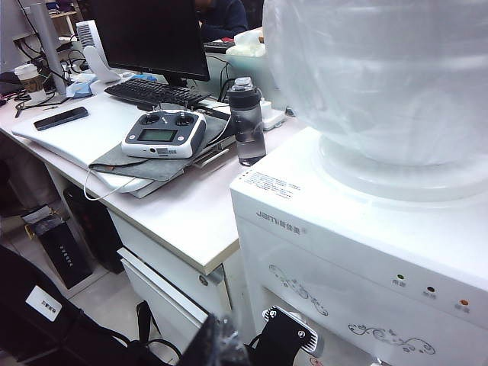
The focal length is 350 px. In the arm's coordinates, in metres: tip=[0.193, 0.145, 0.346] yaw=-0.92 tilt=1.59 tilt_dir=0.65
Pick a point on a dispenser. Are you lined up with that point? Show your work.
Dispenser: at (343, 229)
Spot straight below the gripper: below the picture
Error right in the picture: about 0.071 m
Error up in the picture: about 0.191 m
Picture right, in the arm's axes = (cos(yaw), sin(yaw)) = (cos(-0.92), sin(-0.92)) = (0.606, -0.796)
Picture up, in the arm's axes = (-sin(yaw), cos(yaw)) = (0.796, 0.606)
Move = error right * picture right + error up * picture up = 0.071 * (0.606, -0.796) + 0.191 * (0.796, 0.606) = (0.195, 0.059) m
Target = tip + move = (0.193, 0.145) + (0.195, 0.059) = (0.388, 0.204) m
Distance to move = sqrt(0.195^2 + 0.059^2) = 0.204 m
Lined up (within 0.02 m)? 0.204 >= 0.02, so no
